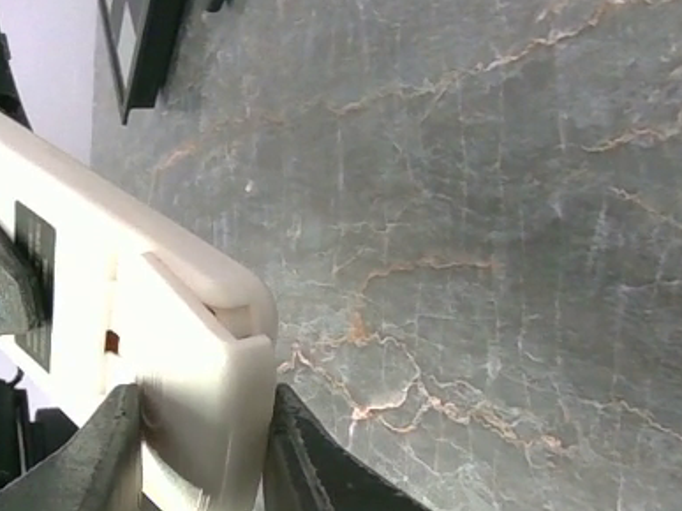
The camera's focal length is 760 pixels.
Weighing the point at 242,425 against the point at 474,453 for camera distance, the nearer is the point at 242,425.
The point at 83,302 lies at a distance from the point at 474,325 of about 9.9 cm.
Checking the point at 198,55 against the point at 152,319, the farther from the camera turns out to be the point at 198,55.
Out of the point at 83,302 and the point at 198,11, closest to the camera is the point at 83,302.
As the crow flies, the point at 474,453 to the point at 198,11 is 27.8 cm.
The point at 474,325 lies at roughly 19.8 cm from the camera.
